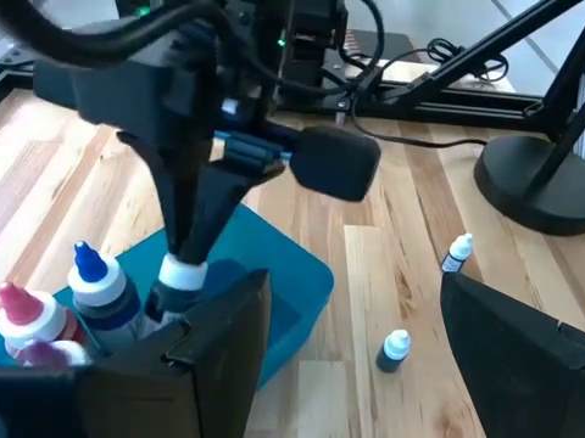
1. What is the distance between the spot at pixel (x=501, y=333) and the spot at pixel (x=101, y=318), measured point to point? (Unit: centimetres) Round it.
Around 22 centimetres.
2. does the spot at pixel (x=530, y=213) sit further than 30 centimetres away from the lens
Yes.
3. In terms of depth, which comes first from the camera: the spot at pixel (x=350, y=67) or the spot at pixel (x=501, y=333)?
The spot at pixel (x=501, y=333).
